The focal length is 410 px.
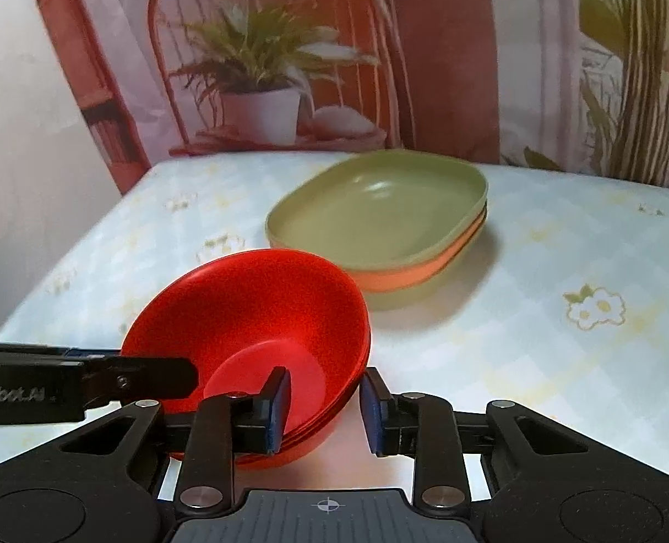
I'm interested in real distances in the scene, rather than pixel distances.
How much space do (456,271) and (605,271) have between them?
4.59 inches

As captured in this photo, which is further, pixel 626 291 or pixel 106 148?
pixel 106 148

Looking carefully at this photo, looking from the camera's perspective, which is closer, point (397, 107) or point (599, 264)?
point (599, 264)

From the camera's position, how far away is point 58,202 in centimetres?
92.1

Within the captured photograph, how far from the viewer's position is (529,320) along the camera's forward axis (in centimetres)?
24.4

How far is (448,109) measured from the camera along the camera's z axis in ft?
1.51

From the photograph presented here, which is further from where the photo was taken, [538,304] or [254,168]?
[254,168]

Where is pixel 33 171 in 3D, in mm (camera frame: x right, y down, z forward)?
(-779, -265, 840)

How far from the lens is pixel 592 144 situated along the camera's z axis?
394 mm

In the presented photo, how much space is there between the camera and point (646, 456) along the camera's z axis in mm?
156

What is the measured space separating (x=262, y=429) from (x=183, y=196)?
0.43 meters

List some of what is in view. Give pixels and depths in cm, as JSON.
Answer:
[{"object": "cloth", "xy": [589, 363], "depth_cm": 20.9}, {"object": "plates", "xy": [381, 225], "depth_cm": 32.4}]

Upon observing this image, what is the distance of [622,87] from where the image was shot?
1.068ft

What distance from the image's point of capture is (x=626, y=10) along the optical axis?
0.27m

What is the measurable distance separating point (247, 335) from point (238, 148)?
0.51 meters

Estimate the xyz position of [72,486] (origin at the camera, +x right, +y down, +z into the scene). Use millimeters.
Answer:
(-43, 35, 51)

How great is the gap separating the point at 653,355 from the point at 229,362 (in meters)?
0.25

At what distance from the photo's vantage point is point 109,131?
29.79 inches
